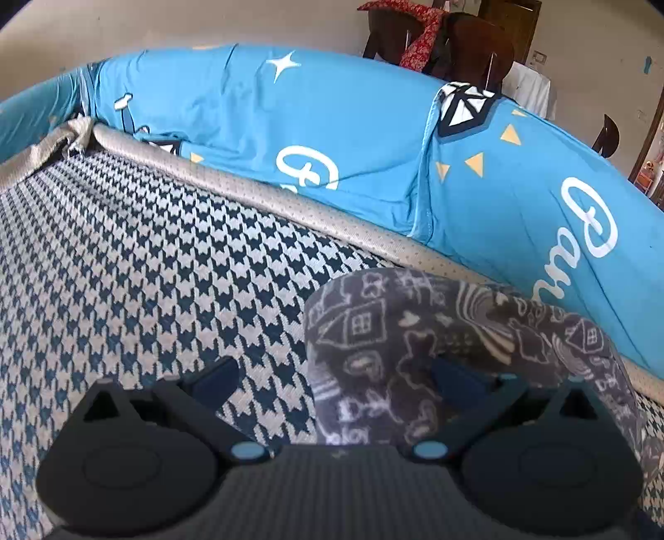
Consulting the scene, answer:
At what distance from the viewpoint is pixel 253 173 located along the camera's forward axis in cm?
32.8

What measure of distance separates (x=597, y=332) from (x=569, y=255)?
3.85 inches

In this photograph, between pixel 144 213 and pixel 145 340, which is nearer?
pixel 145 340

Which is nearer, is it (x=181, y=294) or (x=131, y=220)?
(x=181, y=294)

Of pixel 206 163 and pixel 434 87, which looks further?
pixel 206 163

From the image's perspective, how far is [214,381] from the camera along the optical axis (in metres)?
0.109

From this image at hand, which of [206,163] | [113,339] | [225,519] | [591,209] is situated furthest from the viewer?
[206,163]

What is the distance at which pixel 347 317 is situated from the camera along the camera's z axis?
0.147 meters

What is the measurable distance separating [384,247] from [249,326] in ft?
0.473

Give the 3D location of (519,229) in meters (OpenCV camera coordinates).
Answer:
(0.169, -0.053, 0.250)

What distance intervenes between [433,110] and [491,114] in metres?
0.055

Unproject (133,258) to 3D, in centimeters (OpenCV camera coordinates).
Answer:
(-19.1, -2.5, 24.1)

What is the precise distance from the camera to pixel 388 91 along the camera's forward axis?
0.252 metres

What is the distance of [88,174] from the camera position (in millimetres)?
324

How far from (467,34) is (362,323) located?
4.367 ft

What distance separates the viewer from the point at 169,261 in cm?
24.6

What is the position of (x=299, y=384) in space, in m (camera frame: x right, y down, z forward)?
(-0.025, 0.064, 0.192)

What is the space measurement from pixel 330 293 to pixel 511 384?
0.343 feet

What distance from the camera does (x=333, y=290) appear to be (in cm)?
16.5

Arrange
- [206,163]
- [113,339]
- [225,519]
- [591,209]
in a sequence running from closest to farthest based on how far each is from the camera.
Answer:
[225,519] → [113,339] → [591,209] → [206,163]

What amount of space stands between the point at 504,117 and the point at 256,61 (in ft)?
0.925

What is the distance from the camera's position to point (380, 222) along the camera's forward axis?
0.987ft

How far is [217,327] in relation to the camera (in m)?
0.211
